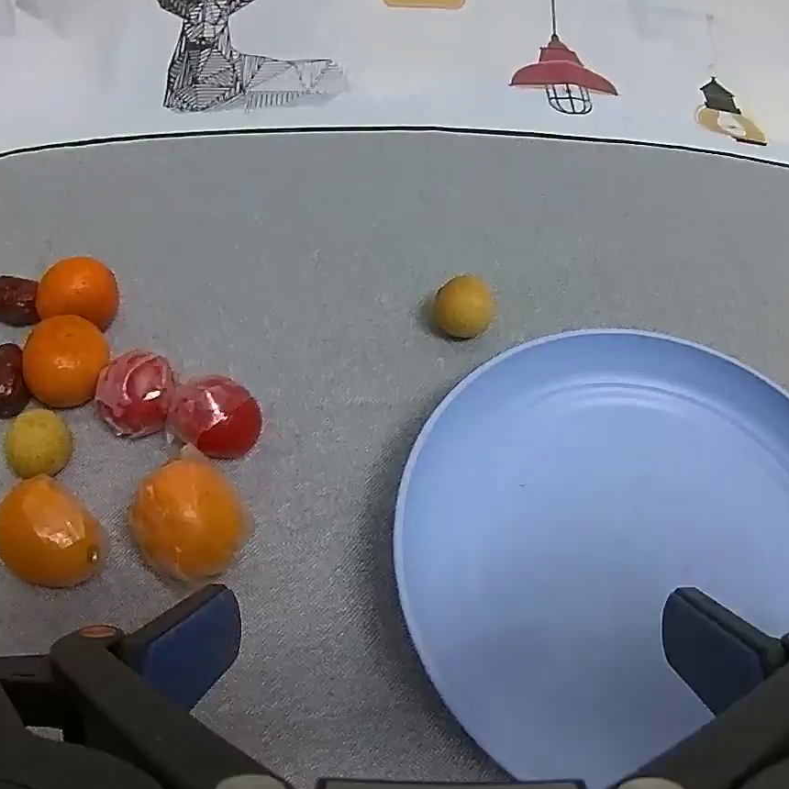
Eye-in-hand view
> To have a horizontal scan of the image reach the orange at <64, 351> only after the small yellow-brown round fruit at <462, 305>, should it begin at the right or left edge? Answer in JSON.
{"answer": "right"}
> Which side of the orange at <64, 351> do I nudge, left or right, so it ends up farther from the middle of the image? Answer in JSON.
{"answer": "right"}
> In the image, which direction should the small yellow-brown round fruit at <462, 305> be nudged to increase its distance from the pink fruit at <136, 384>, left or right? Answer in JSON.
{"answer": "right"}
